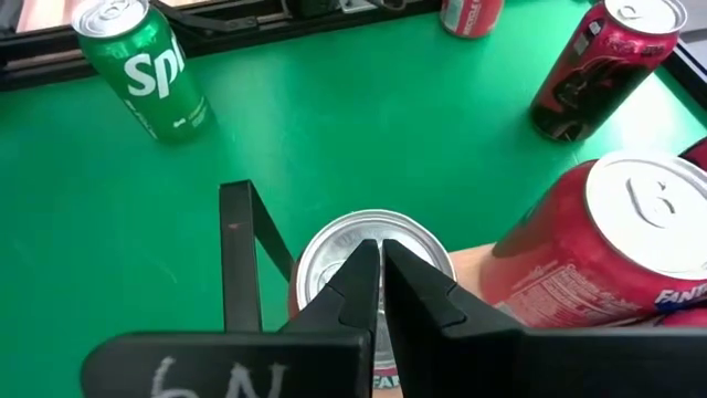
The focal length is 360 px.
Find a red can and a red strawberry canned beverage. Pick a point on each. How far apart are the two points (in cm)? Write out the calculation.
Red can: at (462, 21), depth ~ 39.5 cm
Red strawberry canned beverage: at (367, 224), depth ~ 13.3 cm
Offset in the image plane ~ 23.5 cm
Depth offset = 39.5 - 13.3 = 26.2 cm
Straight-line distance = sqrt(offset in the image plane**2 + depth offset**2) = sqrt(23.5**2 + 26.2**2) = 35.2 cm
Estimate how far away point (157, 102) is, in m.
0.298
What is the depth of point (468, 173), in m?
0.333
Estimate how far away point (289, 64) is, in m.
0.401
